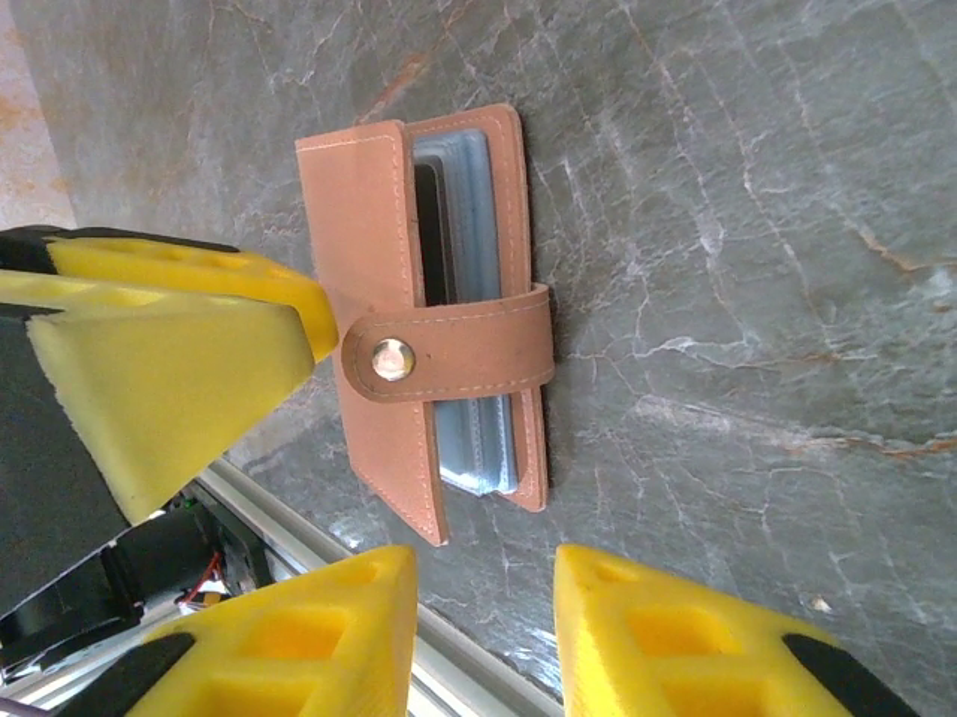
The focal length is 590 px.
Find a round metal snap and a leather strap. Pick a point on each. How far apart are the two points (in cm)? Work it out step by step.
Round metal snap: at (394, 359), depth ~ 13.0 cm
Leather strap: at (480, 350), depth ~ 12.9 cm
Offset across the image ~ 1.9 cm
Depth offset = 13.0 - 12.9 = 0.1 cm
Straight-line distance = sqrt(offset across the image**2 + depth offset**2) = sqrt(1.9**2 + 0.1**2) = 1.9 cm
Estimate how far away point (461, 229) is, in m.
0.141
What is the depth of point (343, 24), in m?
0.170
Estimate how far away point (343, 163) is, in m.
0.143
